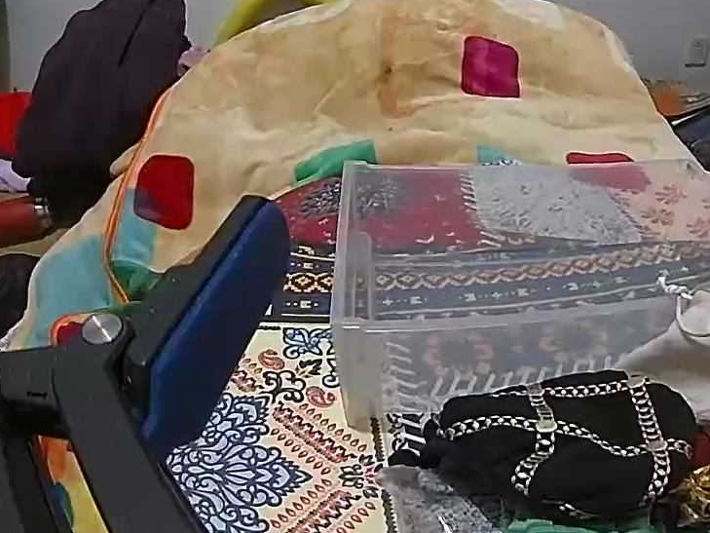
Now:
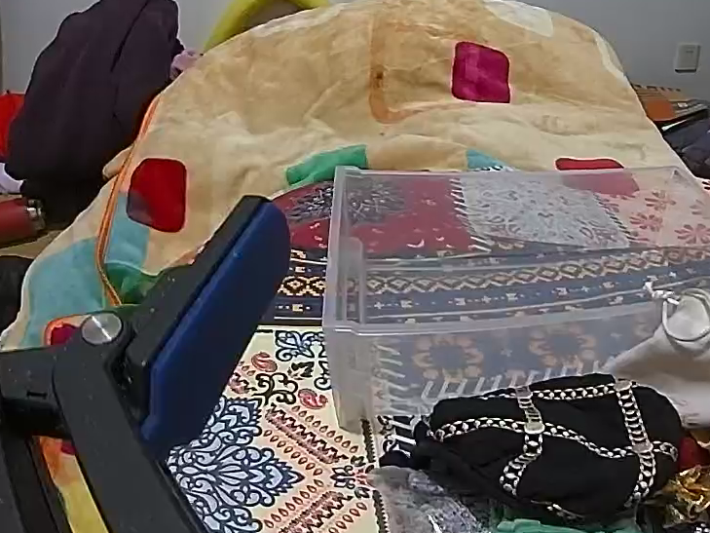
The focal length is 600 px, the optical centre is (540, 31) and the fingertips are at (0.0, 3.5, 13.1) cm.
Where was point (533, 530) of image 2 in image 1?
[545, 530]
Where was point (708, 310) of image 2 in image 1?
out of view
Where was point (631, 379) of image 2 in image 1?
[644, 375]
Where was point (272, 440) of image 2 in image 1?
[279, 439]
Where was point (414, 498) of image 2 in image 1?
[423, 497]
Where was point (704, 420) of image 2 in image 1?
out of view
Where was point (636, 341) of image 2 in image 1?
[649, 337]
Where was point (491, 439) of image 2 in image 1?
[503, 437]
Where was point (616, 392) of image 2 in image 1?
[629, 389]
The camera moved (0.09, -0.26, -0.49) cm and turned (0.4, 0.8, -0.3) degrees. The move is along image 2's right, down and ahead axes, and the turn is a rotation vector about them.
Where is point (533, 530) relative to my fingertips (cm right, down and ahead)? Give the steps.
Same point in image 1: (545, 530)
Lens distortion: too large to triangulate
Estimated depth ≈ 16.4 cm
Right of the camera ≈ -0.3 cm
Down from the camera ≈ 18.4 cm
From the fingertips = (right, down, depth) - fingertips = (-0.3, 18.4, 16.4) - (0.0, 3.5, 13.1) = (-0.3, 14.9, 3.3) cm
Between the fingers? no
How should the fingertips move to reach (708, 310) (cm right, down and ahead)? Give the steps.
Same point in image 1: out of view, so can't triangulate
Estimated depth ≈ 25.7 cm
Right of the camera ≈ 8.1 cm
Down from the camera ≈ 13.4 cm
From the fingertips = (right, down, depth) - fingertips = (8.1, 13.4, 25.7) - (0.0, 3.5, 13.1) = (8.1, 9.9, 12.6) cm
Between the fingers? no
